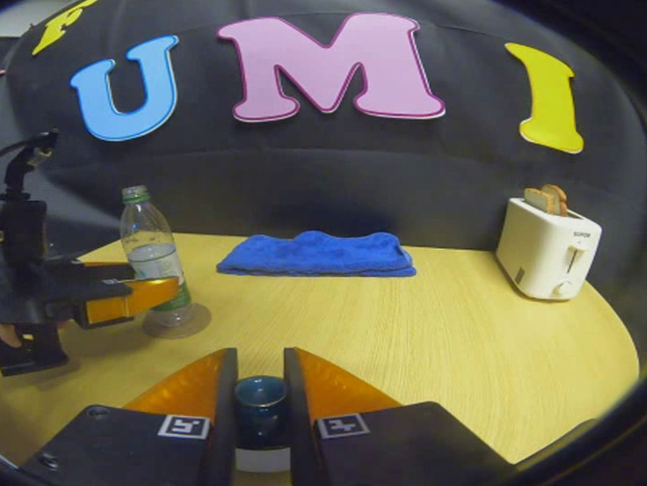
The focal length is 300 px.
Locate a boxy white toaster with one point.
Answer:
[547,257]

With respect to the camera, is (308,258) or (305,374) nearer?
(305,374)

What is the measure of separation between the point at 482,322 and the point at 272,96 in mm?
552

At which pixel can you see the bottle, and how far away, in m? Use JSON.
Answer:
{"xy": [153, 254], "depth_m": 0.291}

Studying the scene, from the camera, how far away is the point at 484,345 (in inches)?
12.51

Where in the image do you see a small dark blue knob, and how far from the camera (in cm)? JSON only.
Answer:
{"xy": [259, 395], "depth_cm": 9.7}

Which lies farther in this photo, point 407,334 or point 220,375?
point 407,334

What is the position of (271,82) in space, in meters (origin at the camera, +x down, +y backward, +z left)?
(-0.340, -0.459, 0.078)

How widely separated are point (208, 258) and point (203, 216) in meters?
0.154

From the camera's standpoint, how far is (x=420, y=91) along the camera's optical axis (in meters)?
0.433

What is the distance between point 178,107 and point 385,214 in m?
0.511

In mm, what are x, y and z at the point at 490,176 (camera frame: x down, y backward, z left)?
(-146, -500, -342)

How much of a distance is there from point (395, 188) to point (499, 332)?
354 mm

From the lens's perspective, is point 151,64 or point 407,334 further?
point 151,64

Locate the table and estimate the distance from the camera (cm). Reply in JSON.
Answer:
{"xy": [448, 350], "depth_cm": 31.8}

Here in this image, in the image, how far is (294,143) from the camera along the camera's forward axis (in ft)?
1.741

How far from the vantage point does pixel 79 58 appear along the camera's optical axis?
0.401 metres

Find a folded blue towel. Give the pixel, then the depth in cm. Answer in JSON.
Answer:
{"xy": [318, 254], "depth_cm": 54.8}

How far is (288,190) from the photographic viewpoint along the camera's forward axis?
59.4cm

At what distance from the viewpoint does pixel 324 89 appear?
1.505 feet

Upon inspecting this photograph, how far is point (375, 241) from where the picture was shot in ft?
1.959

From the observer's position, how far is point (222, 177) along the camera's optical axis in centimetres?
59.5
